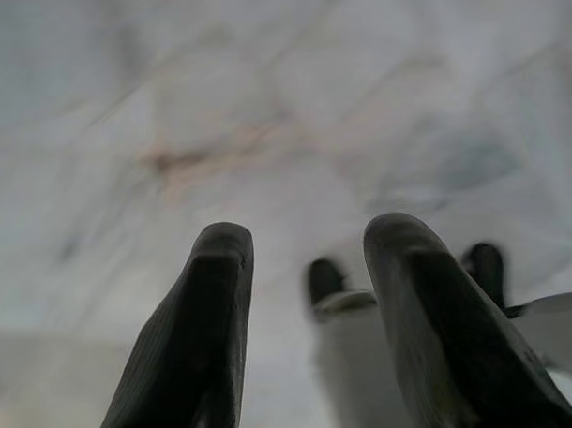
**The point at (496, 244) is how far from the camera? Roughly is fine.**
63 centimetres

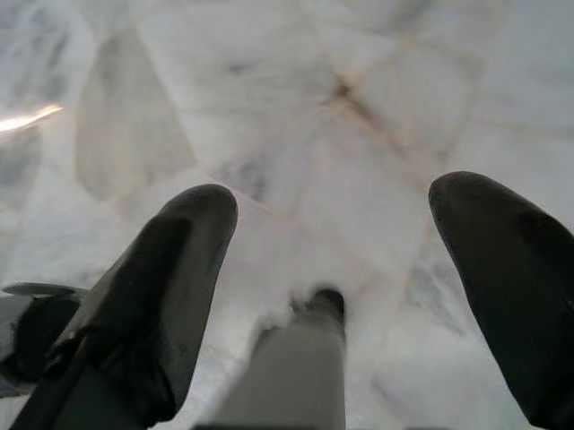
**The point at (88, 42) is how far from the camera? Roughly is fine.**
83 centimetres

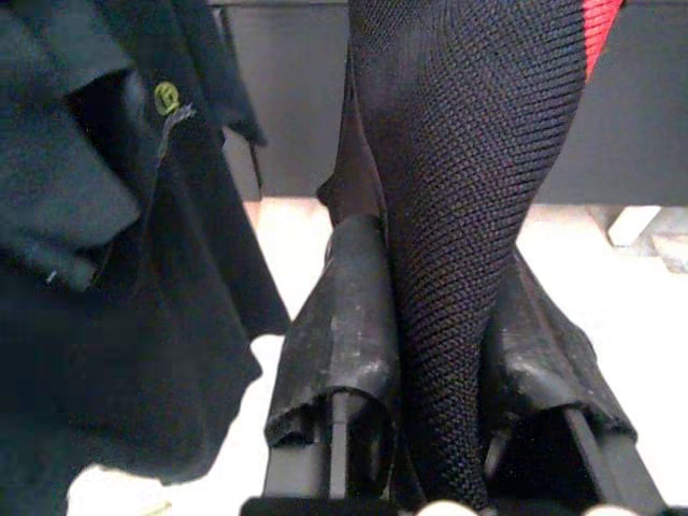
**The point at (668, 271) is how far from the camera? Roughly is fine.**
93 centimetres

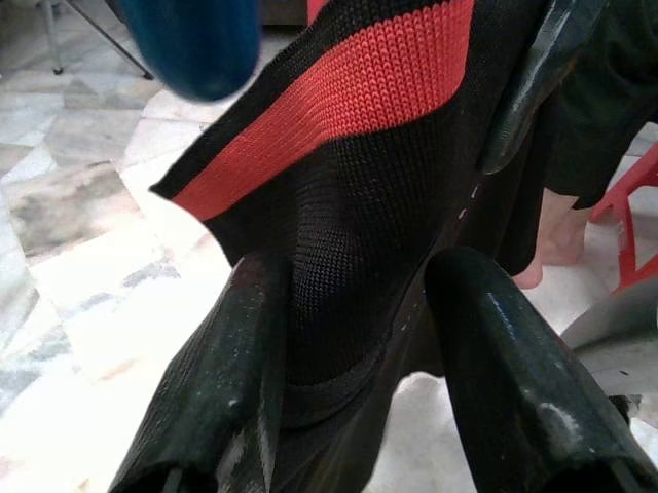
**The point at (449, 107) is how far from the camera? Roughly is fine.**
7 centimetres

